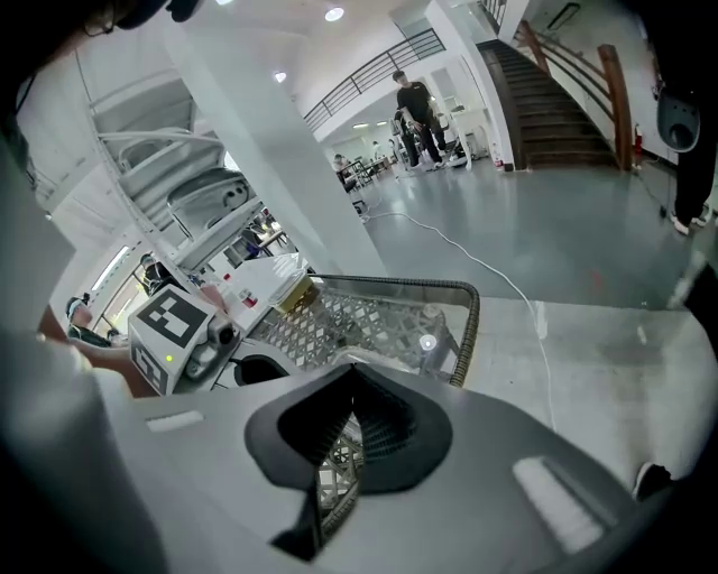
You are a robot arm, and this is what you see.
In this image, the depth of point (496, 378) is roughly 40 cm.
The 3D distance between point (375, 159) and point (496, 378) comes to 578 cm.
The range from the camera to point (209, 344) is 13 cm.
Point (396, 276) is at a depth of 97 cm.
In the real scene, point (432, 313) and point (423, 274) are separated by 62 cm, point to point.
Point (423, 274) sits 87 cm from the camera.
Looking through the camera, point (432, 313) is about 29 cm away.
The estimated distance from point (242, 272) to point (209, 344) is 175 cm.
